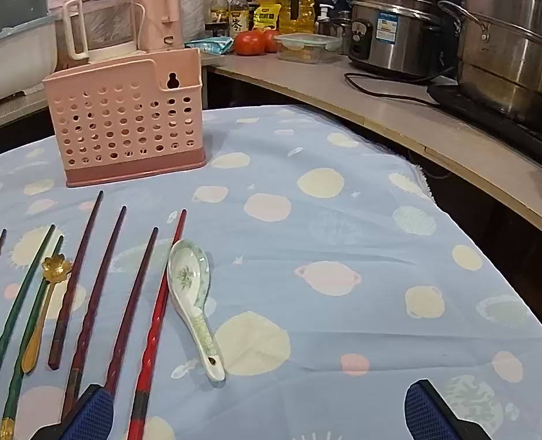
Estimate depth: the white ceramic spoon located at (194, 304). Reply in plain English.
0.255m from the camera.
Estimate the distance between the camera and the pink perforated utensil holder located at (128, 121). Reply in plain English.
Maybe 0.388m.
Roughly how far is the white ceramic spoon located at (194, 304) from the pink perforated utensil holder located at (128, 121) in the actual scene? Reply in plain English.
Around 0.249m, point to point.
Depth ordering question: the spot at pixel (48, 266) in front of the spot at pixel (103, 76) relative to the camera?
Yes
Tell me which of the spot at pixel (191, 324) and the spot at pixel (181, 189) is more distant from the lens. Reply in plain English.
The spot at pixel (181, 189), I'd say.
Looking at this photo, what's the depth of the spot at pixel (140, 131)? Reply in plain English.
That's 0.401m.
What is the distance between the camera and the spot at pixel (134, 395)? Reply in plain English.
I'd say 0.191m.
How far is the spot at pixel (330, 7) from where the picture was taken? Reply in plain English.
It's 1.139m away.
